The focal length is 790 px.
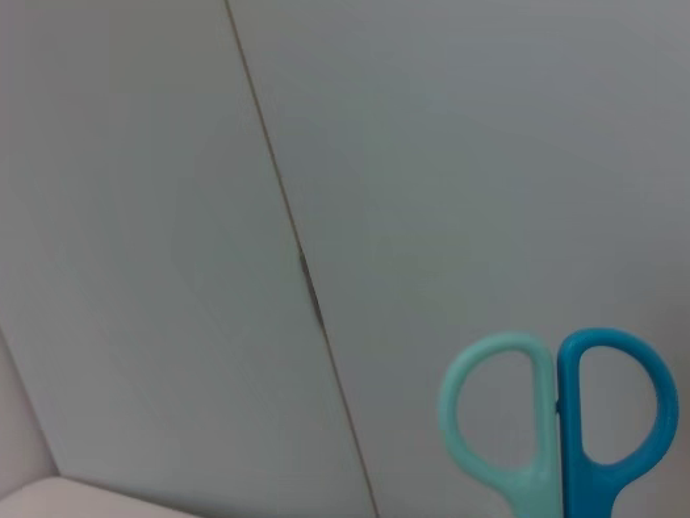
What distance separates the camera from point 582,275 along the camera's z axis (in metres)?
0.349

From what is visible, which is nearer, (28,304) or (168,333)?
(168,333)

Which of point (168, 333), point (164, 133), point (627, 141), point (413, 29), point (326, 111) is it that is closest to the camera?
point (627, 141)

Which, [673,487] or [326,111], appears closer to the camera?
[673,487]

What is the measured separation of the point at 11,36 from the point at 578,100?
0.425m

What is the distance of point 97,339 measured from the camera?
0.642m

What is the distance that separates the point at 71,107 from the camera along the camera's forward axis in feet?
1.835

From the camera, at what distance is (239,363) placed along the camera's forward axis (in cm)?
53.8

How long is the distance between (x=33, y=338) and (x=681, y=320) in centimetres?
56.4

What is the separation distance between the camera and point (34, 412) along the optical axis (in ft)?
2.521

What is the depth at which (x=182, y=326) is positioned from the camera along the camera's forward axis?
564 millimetres

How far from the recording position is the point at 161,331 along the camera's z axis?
583mm

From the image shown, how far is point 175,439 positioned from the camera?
620 millimetres

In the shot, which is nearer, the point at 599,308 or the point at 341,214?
the point at 599,308

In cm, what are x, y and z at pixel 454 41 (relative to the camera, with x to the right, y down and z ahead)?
(5.0, -9.9, 35.9)

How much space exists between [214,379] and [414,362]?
0.184 metres

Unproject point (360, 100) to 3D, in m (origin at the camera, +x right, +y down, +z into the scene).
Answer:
(0.008, -0.081, 0.403)

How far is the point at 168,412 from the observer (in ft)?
2.012

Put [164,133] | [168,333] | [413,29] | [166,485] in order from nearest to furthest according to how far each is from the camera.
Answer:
[413,29] → [164,133] → [168,333] → [166,485]

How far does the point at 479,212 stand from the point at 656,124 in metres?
0.094

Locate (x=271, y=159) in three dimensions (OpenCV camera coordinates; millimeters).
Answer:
(-42, -57, 457)

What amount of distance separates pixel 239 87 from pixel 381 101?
99 mm

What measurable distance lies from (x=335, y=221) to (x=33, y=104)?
281mm
